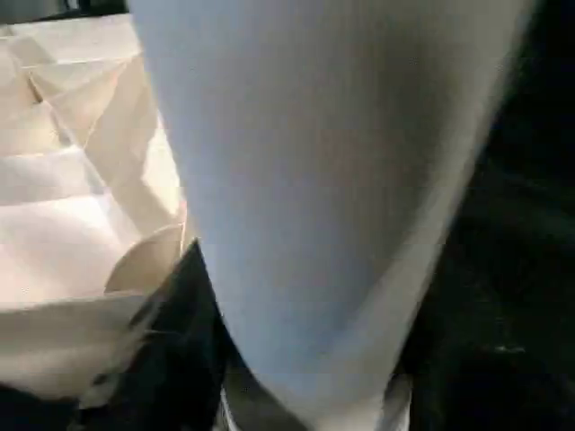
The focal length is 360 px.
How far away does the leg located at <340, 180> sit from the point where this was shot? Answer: The leg located at <340, 180> sits about 45 mm away.
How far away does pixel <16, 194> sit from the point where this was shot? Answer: Pixel <16, 194> sits about 229 mm away.
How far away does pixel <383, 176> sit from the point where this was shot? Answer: Pixel <383, 176> sits about 44 mm away.
